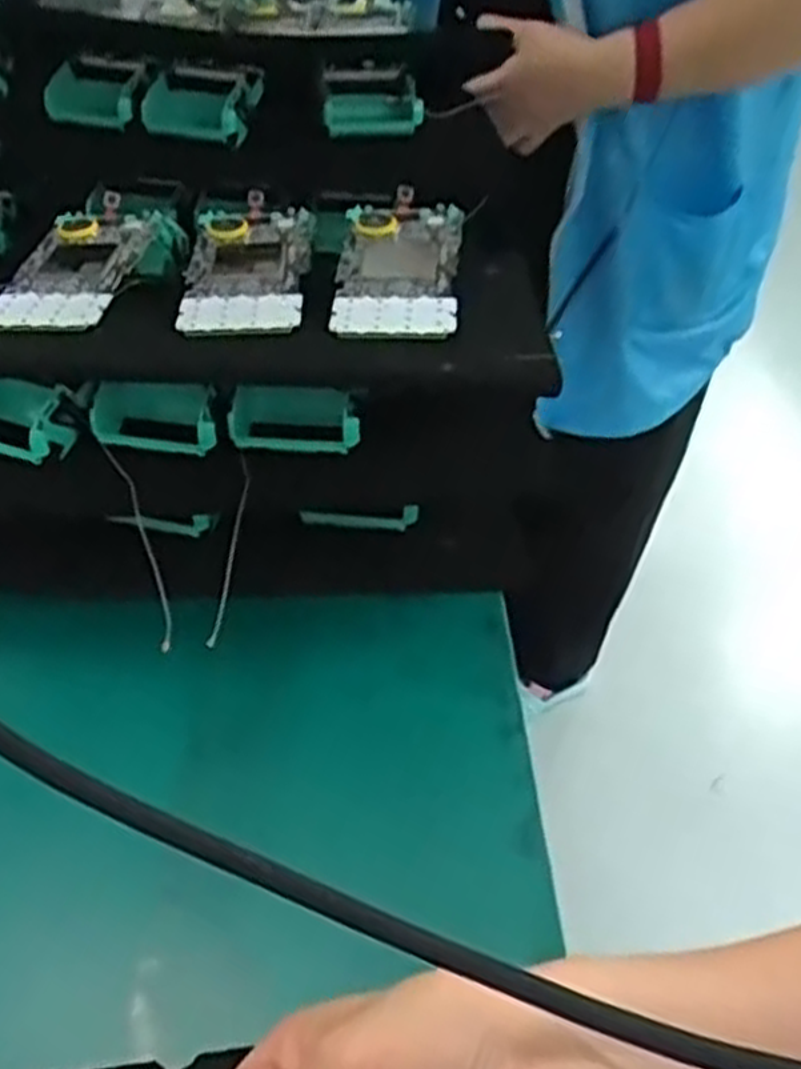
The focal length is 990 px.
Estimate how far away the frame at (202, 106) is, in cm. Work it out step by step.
Endpoints: (141, 101), (259, 101)
Actual size: about 8.0 cm
Size in the image = 259 - 141 = 118 px
Distance from the camera = focal length * actual size / size in the image = 990 * 8.0 / 118 = 67.1 cm
